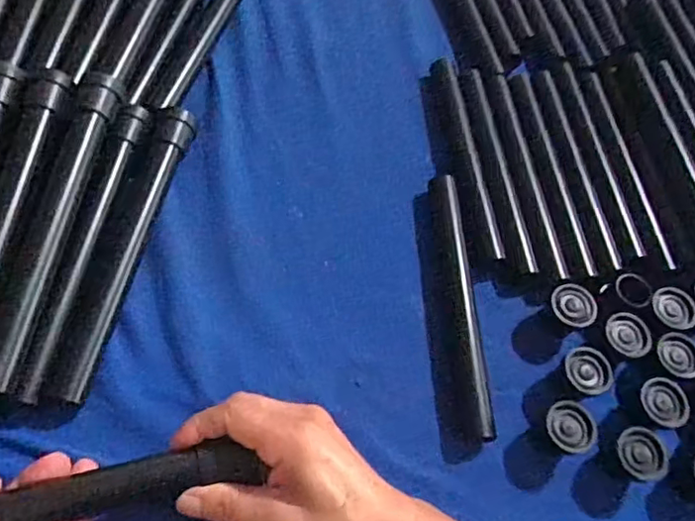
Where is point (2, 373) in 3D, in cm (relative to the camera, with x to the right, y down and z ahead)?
(-21.3, 7.0, 36.5)

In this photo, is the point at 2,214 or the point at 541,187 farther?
the point at 541,187

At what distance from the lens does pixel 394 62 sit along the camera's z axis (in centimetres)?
57.9

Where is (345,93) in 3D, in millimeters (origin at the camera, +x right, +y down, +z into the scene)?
(-2, -156, 554)

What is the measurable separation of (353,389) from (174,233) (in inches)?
7.29

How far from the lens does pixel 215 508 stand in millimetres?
326

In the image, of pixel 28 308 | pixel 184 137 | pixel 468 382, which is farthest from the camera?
pixel 184 137

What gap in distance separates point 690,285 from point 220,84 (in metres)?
0.431

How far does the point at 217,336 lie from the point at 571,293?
0.269m

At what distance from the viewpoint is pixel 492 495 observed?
405mm

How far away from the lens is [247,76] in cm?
54.9

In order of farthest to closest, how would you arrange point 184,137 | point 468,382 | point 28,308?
1. point 184,137
2. point 468,382
3. point 28,308

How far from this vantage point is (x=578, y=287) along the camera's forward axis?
45.4 centimetres

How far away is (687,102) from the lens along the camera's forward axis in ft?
1.746

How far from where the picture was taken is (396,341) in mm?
452

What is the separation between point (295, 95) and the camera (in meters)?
0.547

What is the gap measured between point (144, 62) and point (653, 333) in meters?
0.466

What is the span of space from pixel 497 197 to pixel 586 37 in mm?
230

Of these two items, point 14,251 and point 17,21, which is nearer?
point 14,251

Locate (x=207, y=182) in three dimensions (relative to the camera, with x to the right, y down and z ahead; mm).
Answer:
(-116, -65, 491)

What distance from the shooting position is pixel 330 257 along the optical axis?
1.570ft

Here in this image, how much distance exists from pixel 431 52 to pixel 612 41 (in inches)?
7.13

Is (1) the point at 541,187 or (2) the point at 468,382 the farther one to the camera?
(1) the point at 541,187
